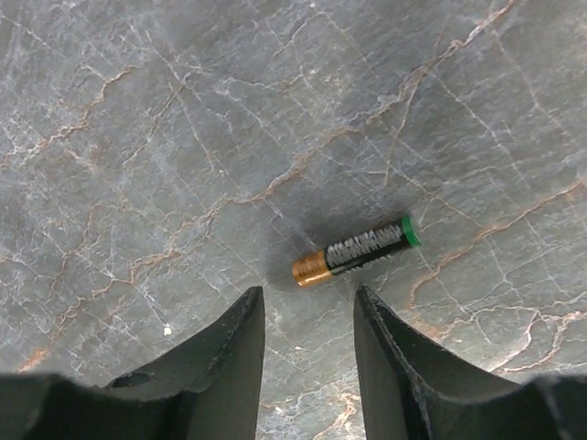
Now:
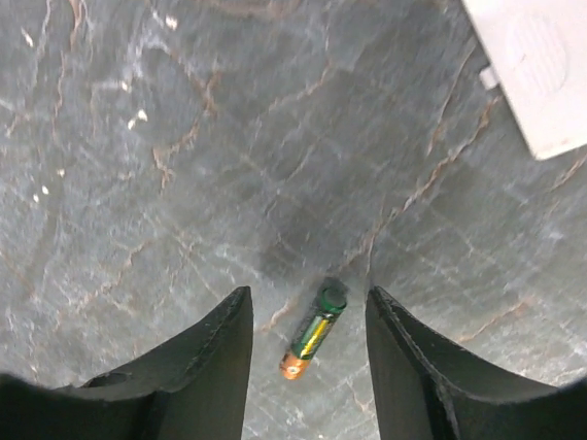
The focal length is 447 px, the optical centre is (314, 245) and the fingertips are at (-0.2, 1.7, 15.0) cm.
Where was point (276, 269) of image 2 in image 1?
[288, 116]
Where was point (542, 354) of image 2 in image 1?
[583, 254]
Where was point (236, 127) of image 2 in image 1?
out of view
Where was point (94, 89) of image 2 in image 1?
out of view
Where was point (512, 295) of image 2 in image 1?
[569, 172]
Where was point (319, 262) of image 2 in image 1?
[345, 109]
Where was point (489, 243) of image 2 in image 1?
[559, 98]
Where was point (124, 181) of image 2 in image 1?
out of view
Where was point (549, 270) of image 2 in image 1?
out of view
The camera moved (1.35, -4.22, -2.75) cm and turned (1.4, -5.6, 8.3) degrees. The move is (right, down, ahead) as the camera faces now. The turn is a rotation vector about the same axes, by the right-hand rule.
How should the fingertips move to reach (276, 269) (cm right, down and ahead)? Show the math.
Same point in image 1: (288, 116)
Lens distortion: small
With the camera's turn undone = (288, 116) rotated by (-1.4, 5.6, -8.3) degrees = (314, 130)
Parallax in y = 130 - 269 = -139 px
Pixels from centre = 130 - 245 = -115 px
Depth = (focal length * move down - pixels from centre * move ahead) / parallax = (447 * (-4.22) - (-115) * (-2.75)) / (-139) = (-1886.34 - 316.25) / (-139) = -2202.59 / (-139) = 15.8 cm
Right of the camera = (x - centre x) * depth / focal length = (276 - 314) * 15.8 / 447 = -1.3 cm
Down from the camera = (y - centre y) * depth / focal length = (269 - 245) * 15.8 / 447 = 0.8 cm
From the fingertips = (right, down, depth) - fingertips = (-1.3, 0.8, 15.8) - (-0.2, 1.7, 15.0) = (-1.1, -0.9, 0.8) cm
If I closed now, would that point be between the fingertips? maybe
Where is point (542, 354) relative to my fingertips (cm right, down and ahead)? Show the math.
Same point in image 1: (583, 254)
Lens distortion: small
With the camera's turn undone = (583, 254) rotated by (-1.4, 5.6, -8.3) degrees = (645, 221)
Parallax in y = 221 - 354 = -133 px
Pixels from centre = 221 - 245 = -24 px
Depth = (focal length * move down - pixels from centre * move ahead) / parallax = (447 * (-4.22) - (-24) * (-2.75)) / (-133) = (-1886.34 - 66) / (-133) = -1952.34 / (-133) = 14.7 cm
Right of the camera = (x - centre x) * depth / focal length = (542 - 314) * 14.7 / 447 = 7.5 cm
Down from the camera = (y - centre y) * depth / focal length = (354 - 245) * 14.7 / 447 = 3.6 cm
From the fingertips = (right, down, depth) - fingertips = (7.5, 3.6, 14.7) - (-0.2, 1.7, 15.0) = (7.7, 1.9, -0.3) cm
If I closed now, would that point be between the fingertips? no
